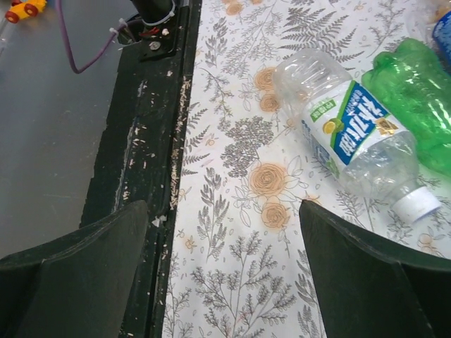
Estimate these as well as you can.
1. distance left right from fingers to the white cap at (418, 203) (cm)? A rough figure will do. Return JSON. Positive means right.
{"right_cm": 15}
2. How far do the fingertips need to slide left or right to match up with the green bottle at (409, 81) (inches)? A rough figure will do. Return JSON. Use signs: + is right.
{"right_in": 6}
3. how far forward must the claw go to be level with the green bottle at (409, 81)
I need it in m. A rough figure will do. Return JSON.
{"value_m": 0.14}
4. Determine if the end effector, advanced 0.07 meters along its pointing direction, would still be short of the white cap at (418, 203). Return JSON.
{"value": false}
